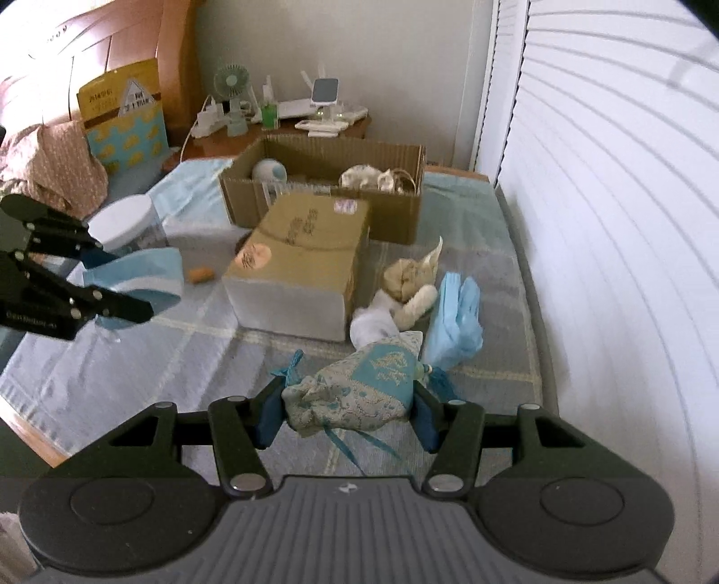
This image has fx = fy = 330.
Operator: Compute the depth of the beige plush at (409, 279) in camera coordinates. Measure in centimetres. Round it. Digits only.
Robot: 29
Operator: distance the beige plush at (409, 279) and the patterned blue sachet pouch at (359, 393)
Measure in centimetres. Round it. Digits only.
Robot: 18
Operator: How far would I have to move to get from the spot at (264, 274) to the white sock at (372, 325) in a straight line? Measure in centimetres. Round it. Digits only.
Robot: 9
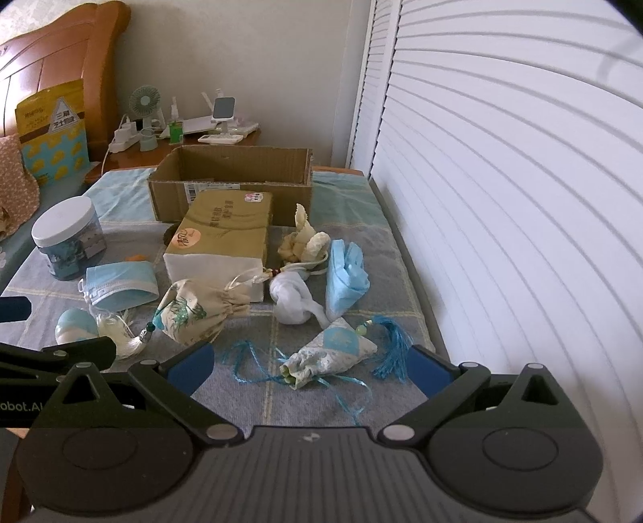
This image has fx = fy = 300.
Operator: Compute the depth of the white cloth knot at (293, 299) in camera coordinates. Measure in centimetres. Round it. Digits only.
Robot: 26
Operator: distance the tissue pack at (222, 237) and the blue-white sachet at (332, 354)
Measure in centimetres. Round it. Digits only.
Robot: 15
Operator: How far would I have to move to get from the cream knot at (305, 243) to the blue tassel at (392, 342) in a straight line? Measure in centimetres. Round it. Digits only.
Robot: 14
